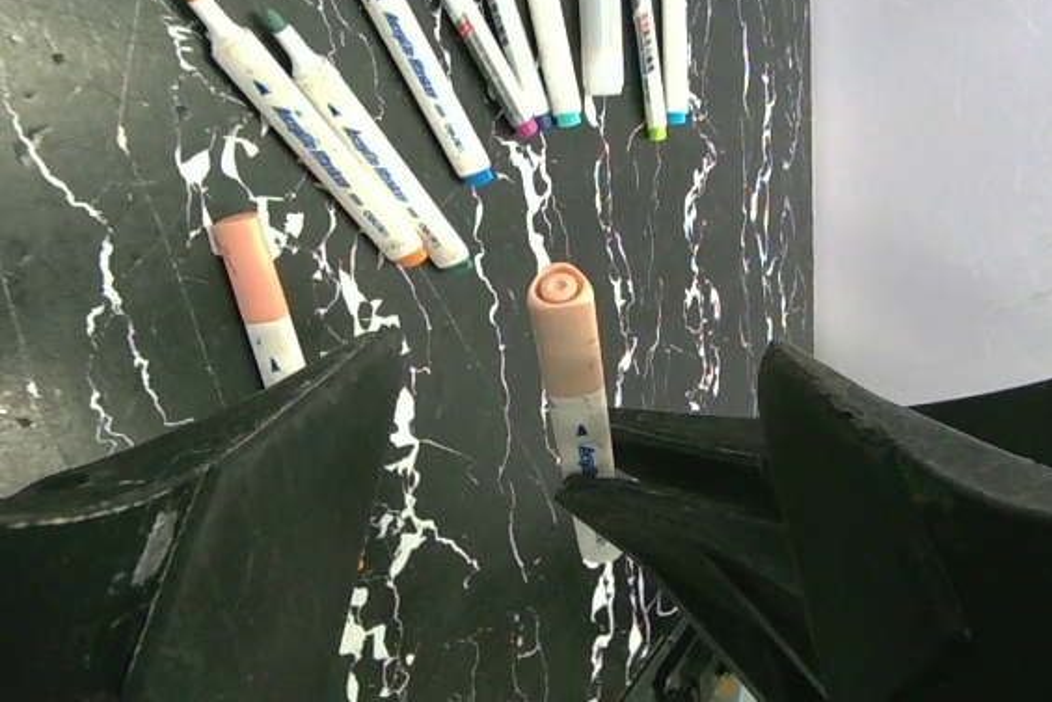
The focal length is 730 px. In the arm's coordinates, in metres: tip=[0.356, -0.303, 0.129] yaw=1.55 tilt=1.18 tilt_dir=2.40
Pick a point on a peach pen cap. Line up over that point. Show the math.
Peach pen cap: at (242, 241)
Spot straight below the gripper: (573, 353)
Gap right in the picture ≈ -0.005 m
Gap up in the picture ≈ 0.018 m
Picture right, in the arm's axes = (cos(yaw), sin(yaw)) = (cos(1.55), sin(1.55)) = (0.021, 1.000)
Picture up, in the arm's axes = (-sin(yaw), cos(yaw)) = (-1.000, 0.021)
Move = gap right × picture right + gap up × picture up = -0.005 × (0.021, 1.000) + 0.018 × (-1.000, 0.021) = (-0.018, -0.005) m
Goal = tip + move = (0.356, -0.303) + (-0.018, -0.005) = (0.338, -0.308) m
Length of the move = √((-0.018)² + (-0.005)²) = 0.019 m
Already lined up (within 0.02 m)? 0.019 < 0.02, so yes
